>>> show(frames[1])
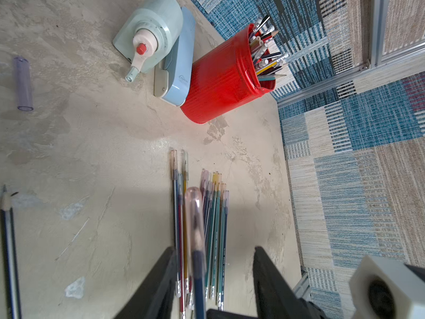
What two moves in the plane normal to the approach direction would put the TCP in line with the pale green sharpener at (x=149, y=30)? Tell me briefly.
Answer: Adjust 8.0 cm to the left and 11.5 cm up.
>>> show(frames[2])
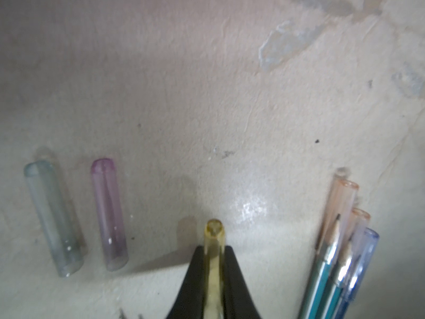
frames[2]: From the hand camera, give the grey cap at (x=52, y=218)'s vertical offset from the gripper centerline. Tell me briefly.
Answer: 2.8 cm up in the wrist view.
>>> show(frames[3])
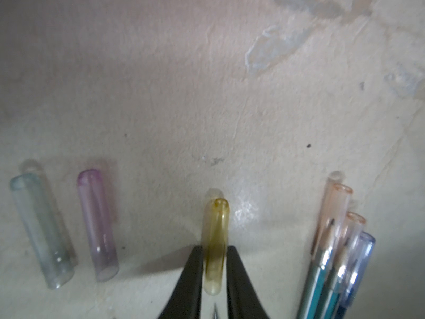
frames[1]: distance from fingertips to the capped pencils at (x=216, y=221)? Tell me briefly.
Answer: The fingertips are 25.6 cm from the capped pencils at (x=216, y=221).
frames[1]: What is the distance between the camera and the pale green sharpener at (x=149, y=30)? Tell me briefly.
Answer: About 21.2 cm from the camera.
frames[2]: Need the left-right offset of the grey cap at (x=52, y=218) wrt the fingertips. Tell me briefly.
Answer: About 7.3 cm to the left.
